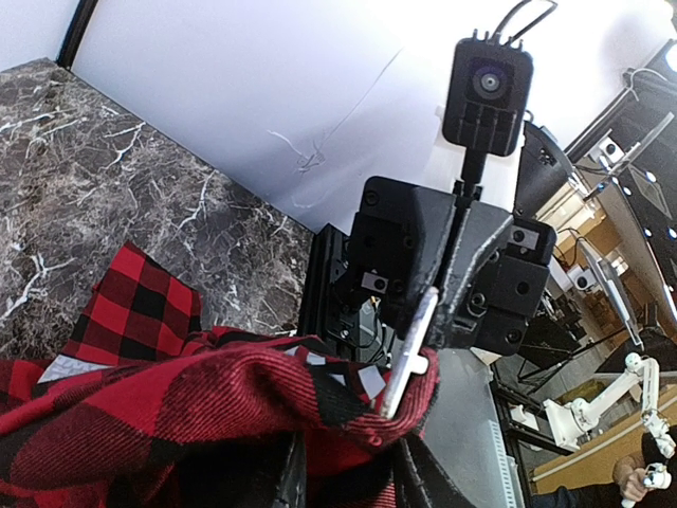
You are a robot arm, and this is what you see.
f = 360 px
Between the point at (232, 442) and the point at (522, 60), the one more in the foreground is the point at (232, 442).
In terms of distance to the camera, between the point at (587, 415) and the point at (628, 218) the larger belongs to the point at (628, 218).
From where the picture was taken, the point at (163, 129) is about 68 cm away.
